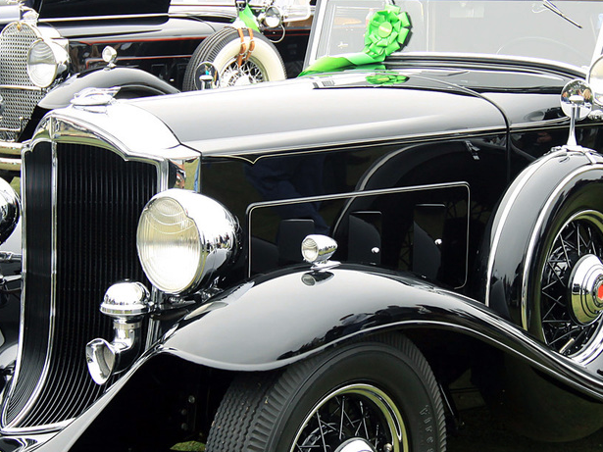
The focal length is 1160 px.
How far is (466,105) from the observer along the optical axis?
3769 mm

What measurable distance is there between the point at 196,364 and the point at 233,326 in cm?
28

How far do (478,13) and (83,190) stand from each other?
1876mm

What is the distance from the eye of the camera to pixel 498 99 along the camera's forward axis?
386 cm

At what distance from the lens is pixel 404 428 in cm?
311

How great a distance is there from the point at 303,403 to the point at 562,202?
4.06 ft

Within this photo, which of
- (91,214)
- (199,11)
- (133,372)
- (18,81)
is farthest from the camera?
(199,11)

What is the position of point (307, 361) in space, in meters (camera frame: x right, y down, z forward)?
(0.02, 0.33, 2.82)

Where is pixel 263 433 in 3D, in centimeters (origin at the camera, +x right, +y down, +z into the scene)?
(-9, 49, 275)

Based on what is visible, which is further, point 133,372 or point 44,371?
point 44,371

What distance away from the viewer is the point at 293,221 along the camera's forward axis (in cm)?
337

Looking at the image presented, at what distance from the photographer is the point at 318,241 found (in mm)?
3064

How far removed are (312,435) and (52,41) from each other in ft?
20.8

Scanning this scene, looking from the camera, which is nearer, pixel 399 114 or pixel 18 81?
pixel 399 114

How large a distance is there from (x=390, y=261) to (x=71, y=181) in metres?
1.00

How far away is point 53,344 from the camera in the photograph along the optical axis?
3.52m

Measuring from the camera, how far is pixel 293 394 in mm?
2777

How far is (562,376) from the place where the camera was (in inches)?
134

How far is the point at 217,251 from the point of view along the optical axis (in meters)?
3.04

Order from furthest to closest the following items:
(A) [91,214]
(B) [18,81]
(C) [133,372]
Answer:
1. (B) [18,81]
2. (A) [91,214]
3. (C) [133,372]

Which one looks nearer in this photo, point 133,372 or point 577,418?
point 133,372

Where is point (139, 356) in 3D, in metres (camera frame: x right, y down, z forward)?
(-0.44, 0.35, 3.17)

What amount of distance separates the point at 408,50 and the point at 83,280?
179 cm
